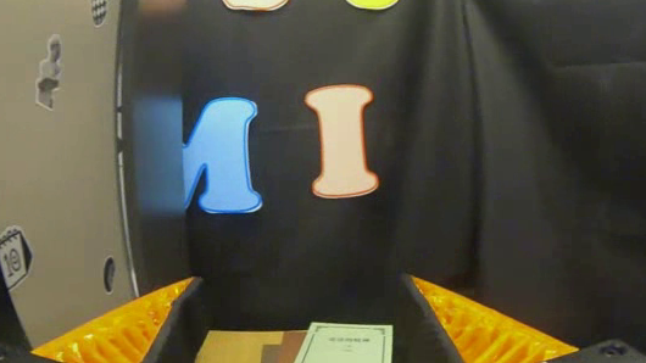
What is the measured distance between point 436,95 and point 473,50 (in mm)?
168

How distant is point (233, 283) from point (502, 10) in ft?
3.450

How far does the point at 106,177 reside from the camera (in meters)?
0.356

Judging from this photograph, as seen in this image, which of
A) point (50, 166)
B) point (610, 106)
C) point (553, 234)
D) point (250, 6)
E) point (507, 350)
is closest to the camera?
point (507, 350)

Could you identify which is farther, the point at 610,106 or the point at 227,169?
the point at 227,169

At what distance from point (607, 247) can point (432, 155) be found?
52.2 centimetres

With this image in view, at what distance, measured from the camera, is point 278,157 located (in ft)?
3.088

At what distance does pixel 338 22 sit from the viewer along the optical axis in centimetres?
94.5

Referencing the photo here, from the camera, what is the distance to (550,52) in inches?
28.46

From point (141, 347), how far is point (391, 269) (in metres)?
1.000

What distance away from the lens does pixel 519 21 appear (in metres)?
0.784

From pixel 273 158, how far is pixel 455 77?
52.7cm

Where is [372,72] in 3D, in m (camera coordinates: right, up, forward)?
(0.132, 0.319, 0.967)

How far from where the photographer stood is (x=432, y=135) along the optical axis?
97.6 cm

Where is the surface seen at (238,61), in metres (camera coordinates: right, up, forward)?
(-0.208, 0.330, 0.891)

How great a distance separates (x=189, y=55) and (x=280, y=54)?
9.07 inches

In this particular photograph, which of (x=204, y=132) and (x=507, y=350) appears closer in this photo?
(x=507, y=350)

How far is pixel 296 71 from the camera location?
0.932 metres

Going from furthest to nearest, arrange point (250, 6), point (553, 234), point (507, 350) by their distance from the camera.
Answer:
point (250, 6) → point (553, 234) → point (507, 350)

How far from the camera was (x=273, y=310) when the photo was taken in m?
0.990

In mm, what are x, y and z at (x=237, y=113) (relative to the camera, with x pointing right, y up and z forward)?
(-204, 179, 890)

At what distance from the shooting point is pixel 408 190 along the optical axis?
1011mm

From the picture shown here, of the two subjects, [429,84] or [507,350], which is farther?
[429,84]
